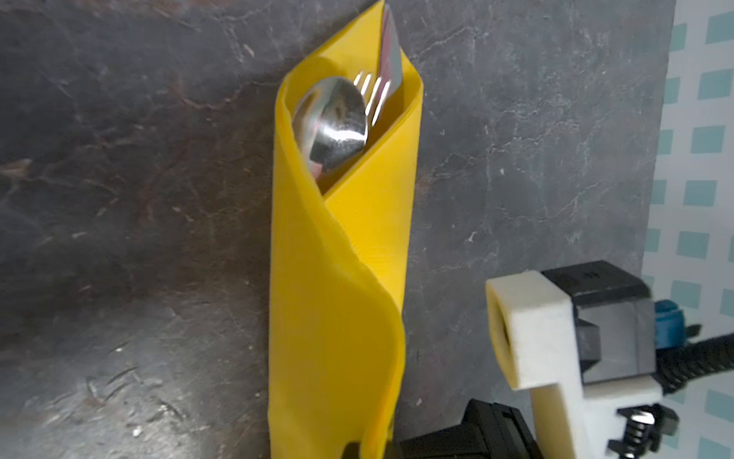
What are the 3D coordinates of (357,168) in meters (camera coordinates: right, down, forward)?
(-0.004, -0.022, 0.152)

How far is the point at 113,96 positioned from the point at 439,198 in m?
0.15

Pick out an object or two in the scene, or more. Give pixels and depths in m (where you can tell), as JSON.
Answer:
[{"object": "napkin", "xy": [335, 302]}, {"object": "spoon bowl", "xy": [330, 122], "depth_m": 0.141}]

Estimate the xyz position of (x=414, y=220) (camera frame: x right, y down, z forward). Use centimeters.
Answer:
(2.4, -0.4, 19.6)

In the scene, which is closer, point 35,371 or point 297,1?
point 35,371

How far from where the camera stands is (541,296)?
4.85 inches

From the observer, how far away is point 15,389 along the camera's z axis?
101 millimetres

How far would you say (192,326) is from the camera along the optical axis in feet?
0.42

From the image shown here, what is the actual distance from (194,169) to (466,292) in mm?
168

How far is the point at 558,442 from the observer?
13.0cm

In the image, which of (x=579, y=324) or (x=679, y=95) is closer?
(x=579, y=324)

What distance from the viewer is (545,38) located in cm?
26.5

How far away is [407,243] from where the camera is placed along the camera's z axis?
182 mm

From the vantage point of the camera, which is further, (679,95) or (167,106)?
(679,95)

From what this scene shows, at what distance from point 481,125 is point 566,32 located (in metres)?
0.12

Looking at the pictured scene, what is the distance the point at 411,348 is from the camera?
0.20 metres

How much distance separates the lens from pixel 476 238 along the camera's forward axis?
0.767ft

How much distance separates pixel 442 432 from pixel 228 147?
143mm
